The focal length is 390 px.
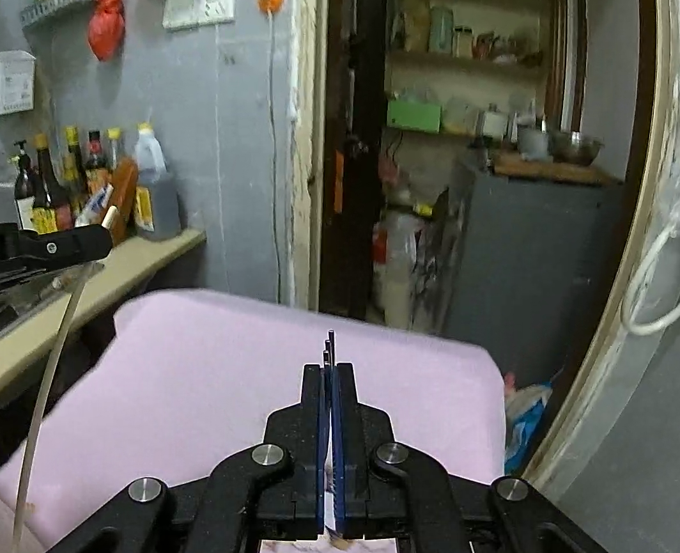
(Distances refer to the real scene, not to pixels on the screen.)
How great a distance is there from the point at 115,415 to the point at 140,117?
0.698 metres

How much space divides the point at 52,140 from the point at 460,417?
46.09 inches

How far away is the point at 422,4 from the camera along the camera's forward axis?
1575mm

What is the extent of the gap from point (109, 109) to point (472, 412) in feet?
3.241

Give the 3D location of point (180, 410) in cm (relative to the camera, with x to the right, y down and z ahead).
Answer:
(-17.5, 14.9, 39.3)

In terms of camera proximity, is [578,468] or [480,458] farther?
[578,468]

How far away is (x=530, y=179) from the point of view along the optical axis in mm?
973

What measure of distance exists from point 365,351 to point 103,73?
0.891 metres

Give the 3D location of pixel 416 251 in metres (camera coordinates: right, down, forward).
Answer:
(0.339, -0.110, 1.719)

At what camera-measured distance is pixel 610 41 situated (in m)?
0.979

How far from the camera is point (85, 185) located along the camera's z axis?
2.677 feet

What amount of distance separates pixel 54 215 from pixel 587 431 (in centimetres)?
139.7

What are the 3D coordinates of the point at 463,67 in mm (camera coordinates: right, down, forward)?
(633, -1045, 1706)

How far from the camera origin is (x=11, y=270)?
0.335ft

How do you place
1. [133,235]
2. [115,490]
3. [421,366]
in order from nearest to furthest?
[115,490] < [421,366] < [133,235]

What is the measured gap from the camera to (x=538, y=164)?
3.321 feet

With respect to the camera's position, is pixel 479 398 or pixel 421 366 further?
pixel 421 366

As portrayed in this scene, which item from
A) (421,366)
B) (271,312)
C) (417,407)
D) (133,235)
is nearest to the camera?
(417,407)

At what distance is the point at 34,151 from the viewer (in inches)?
28.47

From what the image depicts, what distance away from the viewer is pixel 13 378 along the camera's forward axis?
15.52 inches

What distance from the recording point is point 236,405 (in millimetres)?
412

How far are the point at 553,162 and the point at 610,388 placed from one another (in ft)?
2.201

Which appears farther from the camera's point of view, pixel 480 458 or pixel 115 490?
pixel 480 458
